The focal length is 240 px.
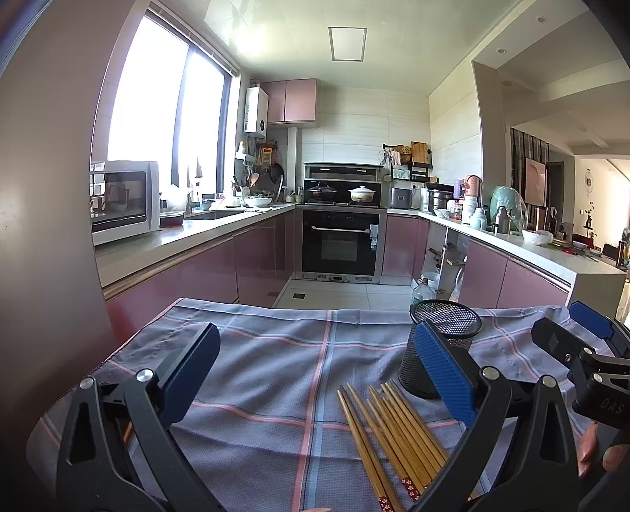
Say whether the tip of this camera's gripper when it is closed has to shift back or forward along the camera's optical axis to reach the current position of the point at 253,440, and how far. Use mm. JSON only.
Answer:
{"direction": "forward", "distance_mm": 45}

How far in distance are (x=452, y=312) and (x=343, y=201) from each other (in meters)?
2.43

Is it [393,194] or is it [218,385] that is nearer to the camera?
[218,385]

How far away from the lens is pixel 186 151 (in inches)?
62.74

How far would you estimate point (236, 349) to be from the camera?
315 mm

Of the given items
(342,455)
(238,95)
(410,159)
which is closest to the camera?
(342,455)

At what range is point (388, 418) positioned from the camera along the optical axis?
0.21 meters

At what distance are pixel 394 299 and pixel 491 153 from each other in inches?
62.22

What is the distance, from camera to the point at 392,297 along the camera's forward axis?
7.289ft

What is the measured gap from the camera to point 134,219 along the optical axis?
24.15 inches

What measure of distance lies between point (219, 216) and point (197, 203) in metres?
0.19

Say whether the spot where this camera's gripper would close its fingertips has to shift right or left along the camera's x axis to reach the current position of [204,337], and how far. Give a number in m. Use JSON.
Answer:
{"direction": "left", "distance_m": 0.048}

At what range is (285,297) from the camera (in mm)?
2161

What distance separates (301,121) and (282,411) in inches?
111.62

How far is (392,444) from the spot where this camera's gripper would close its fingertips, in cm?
17.2

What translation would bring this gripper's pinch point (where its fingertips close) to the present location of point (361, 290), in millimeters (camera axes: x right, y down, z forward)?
(441, 323, 2245)

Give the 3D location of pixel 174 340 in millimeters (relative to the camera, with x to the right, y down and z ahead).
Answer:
(-216, 130, 305)

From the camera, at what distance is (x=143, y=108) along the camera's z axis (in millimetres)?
981

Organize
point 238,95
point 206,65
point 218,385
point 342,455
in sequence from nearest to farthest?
point 342,455 → point 218,385 → point 206,65 → point 238,95

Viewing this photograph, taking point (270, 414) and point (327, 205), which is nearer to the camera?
point (270, 414)

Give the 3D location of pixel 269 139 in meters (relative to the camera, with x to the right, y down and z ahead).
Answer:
(-0.599, -1.440, 2.749)

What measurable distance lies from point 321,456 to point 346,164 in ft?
9.39

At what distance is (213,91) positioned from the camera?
69.49 inches

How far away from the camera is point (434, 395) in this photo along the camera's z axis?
231mm

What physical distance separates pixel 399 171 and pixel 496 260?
201.0cm

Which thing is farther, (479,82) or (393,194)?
(393,194)

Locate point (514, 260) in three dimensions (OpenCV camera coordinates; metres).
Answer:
(0.855, 0.026, 0.792)
